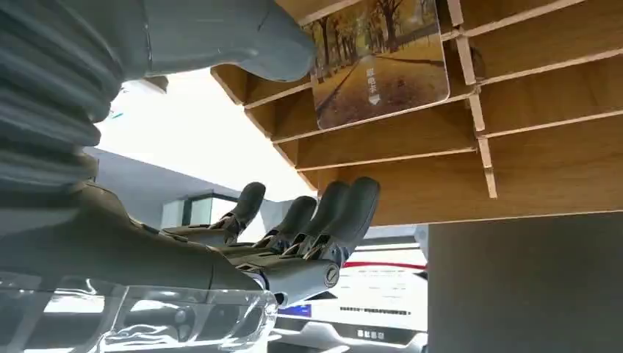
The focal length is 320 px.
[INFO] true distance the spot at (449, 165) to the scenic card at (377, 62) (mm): 102
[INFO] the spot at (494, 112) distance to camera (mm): 147
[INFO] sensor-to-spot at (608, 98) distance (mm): 125
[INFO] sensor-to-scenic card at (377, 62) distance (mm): 130
